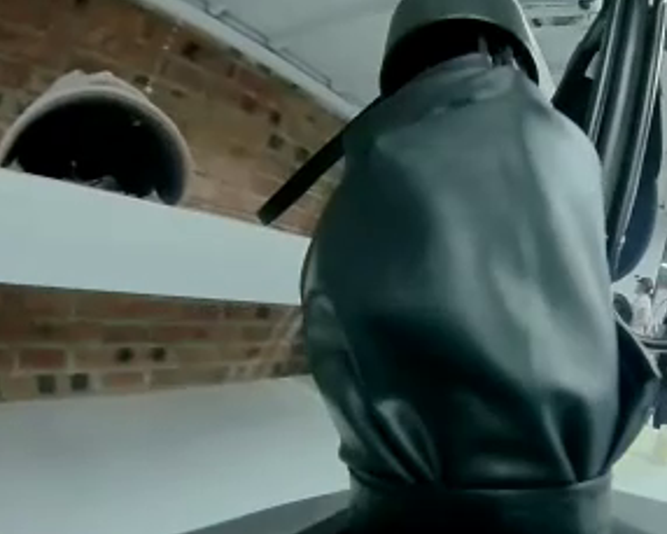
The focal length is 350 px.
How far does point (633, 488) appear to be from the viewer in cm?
38.4

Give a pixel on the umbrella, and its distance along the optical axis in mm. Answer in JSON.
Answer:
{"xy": [458, 276], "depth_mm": 62}

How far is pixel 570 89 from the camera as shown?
25.9 cm

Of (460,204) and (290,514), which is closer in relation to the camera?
(460,204)

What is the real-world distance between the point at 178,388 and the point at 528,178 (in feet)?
3.272

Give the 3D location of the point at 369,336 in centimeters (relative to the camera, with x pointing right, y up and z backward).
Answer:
(0.7, -1.4, -6.9)

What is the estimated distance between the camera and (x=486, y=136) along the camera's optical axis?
2.56 inches

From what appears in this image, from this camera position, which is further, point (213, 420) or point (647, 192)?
point (213, 420)

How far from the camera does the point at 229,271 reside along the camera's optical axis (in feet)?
0.836

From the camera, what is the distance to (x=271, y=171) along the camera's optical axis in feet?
3.273

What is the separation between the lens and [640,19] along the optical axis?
7.94 inches

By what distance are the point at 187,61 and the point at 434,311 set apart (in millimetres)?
944

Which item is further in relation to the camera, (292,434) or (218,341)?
(218,341)

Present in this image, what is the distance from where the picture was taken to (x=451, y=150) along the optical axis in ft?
0.219

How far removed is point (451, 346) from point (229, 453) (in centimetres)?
73.5

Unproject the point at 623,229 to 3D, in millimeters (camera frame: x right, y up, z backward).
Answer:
(217, 36, -210)

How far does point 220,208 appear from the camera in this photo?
0.926 m

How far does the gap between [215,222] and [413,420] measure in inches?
8.43
